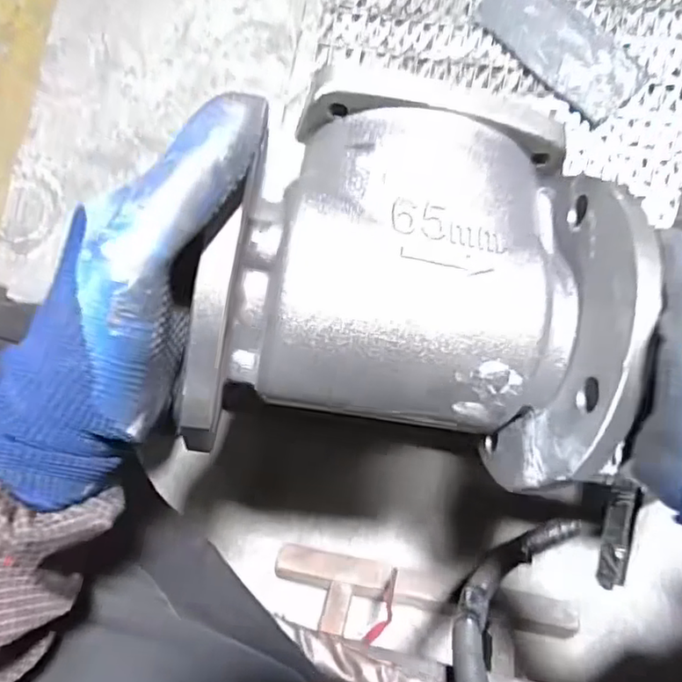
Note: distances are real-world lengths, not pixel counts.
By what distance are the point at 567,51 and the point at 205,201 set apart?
1.241 feet

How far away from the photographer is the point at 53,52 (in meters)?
0.747

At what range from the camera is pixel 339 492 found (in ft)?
2.130

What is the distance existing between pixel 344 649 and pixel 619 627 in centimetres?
34.8

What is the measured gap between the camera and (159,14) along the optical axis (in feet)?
2.400

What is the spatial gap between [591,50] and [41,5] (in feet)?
2.206

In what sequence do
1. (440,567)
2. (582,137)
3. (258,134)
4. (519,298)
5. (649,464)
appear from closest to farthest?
(258,134) < (649,464) < (519,298) < (582,137) < (440,567)

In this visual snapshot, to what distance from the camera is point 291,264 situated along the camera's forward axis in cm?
26.1

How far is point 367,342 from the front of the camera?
267mm

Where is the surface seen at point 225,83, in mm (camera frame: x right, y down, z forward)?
(-138, -309, 719)

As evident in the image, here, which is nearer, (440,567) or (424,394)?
(424,394)

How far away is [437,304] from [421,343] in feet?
0.062

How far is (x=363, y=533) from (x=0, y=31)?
758 mm

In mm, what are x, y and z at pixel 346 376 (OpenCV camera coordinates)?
(3, 17, 281)

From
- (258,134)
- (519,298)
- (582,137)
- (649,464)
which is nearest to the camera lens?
(258,134)

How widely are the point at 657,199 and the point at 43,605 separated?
466mm

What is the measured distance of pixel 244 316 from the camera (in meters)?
0.275

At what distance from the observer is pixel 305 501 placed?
65.5 centimetres

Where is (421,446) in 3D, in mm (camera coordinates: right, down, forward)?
(88, 115, 635)

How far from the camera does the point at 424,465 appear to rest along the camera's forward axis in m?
0.635

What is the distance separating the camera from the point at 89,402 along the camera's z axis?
0.209m

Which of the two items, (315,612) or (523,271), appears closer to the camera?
(523,271)
